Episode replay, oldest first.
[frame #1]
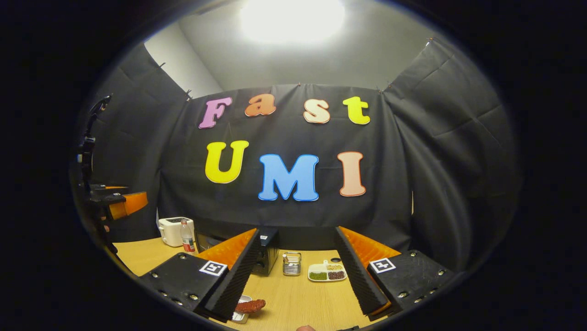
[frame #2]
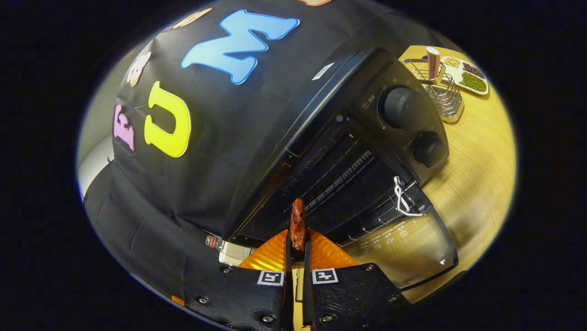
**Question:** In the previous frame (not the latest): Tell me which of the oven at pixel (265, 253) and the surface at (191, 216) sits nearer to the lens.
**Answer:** That's the oven at pixel (265, 253).

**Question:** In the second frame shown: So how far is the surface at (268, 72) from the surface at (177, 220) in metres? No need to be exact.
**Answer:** ~0.9 m

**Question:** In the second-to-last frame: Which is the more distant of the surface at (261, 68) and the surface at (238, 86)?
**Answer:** The surface at (238, 86) is farther.

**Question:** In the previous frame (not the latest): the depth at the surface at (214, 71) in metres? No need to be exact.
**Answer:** It's roughly 1.7 m from the lens.

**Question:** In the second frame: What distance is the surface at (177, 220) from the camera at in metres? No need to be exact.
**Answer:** Somewhere near 0.6 m.

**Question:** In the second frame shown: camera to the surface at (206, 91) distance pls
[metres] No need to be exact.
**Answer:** Roughly 0.4 m.

